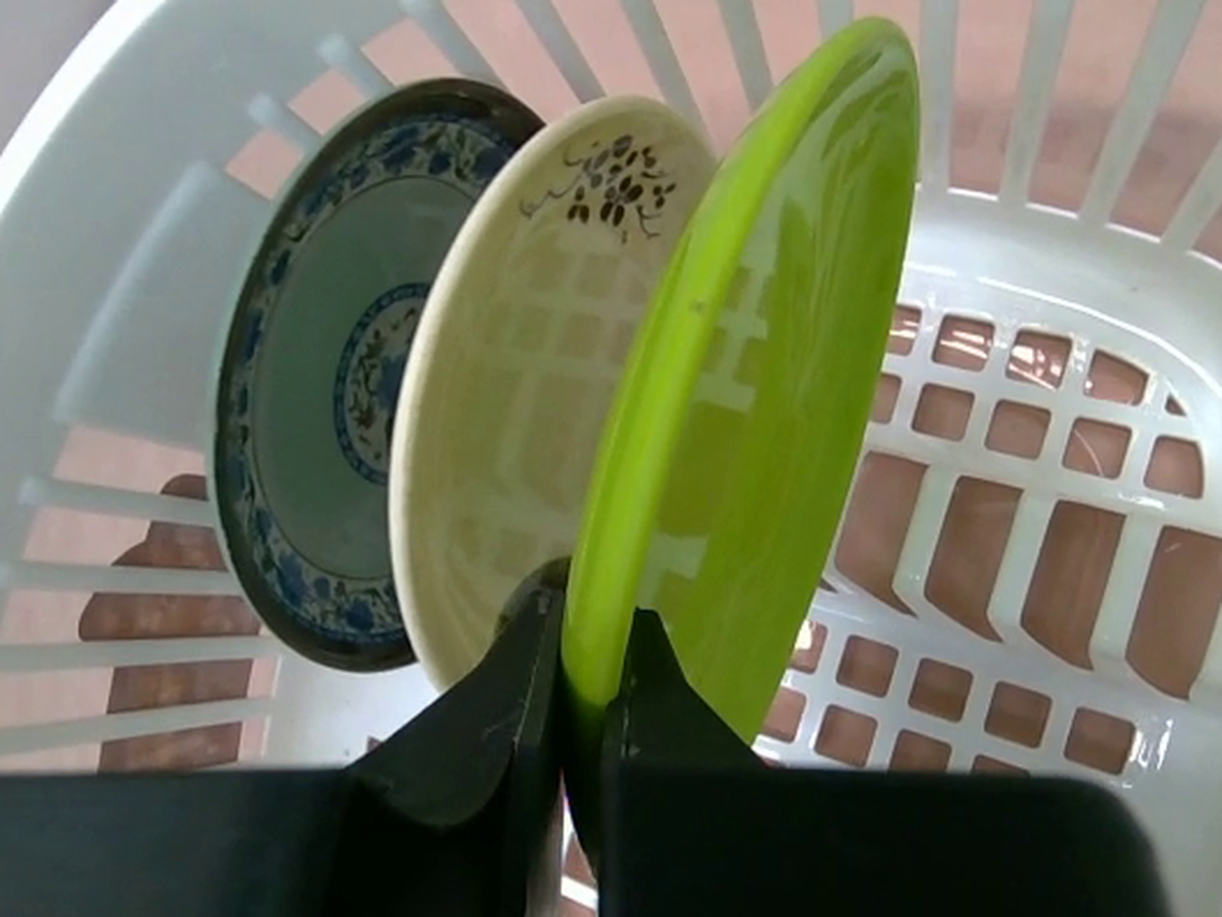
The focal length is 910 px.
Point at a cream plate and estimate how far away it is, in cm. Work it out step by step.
Pixel: (518, 373)
Opposite edges: (416, 649), (622, 95)
Size in the image = sqrt((622 - 416)^2 + (649 - 95)^2) = 591 px
Physical size: about 12.1 cm
Depth = focal length * physical size / size in the image = 910 * 12.1 / 591 = 18.6 cm
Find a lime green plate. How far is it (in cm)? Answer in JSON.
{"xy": [772, 373], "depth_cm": 18.9}
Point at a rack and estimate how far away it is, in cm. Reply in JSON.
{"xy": [1188, 580], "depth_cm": 21.7}
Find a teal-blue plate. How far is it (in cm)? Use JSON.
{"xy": [322, 398], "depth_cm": 21.3}
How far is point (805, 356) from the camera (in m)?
0.196
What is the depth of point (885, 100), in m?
0.157
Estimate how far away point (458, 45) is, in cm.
20.7
